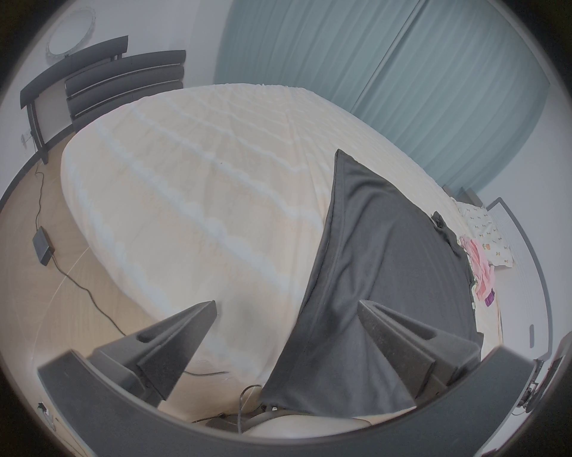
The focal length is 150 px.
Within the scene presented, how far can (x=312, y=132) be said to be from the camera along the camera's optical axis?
1.182 ft

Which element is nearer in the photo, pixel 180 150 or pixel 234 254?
pixel 234 254

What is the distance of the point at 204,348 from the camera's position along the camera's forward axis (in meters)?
0.089

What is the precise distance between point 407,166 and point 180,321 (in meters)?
1.006

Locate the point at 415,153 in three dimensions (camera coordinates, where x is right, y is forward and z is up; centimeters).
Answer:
(127.5, 113.9, 73.0)

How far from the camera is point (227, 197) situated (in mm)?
158

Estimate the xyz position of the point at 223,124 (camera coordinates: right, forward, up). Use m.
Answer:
(-0.116, 0.245, 0.196)

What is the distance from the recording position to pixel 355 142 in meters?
0.456

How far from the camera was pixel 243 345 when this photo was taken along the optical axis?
9.8 cm

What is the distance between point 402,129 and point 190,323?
1792mm

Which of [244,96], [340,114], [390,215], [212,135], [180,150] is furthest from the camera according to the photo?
[340,114]

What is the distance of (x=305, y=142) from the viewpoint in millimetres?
304

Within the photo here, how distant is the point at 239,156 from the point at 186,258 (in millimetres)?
159

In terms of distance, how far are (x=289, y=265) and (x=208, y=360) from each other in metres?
0.105

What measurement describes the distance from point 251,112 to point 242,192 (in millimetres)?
291

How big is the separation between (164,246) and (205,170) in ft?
0.338

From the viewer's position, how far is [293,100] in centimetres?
53.6

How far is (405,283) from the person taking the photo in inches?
6.98

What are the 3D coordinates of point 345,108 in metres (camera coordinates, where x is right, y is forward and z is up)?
(0.564, 1.171, 1.129)

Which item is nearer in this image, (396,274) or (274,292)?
(274,292)

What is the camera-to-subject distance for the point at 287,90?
25.74 inches

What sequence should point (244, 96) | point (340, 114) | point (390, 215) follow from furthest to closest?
point (340, 114) > point (244, 96) > point (390, 215)

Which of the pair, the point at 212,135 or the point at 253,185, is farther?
the point at 212,135
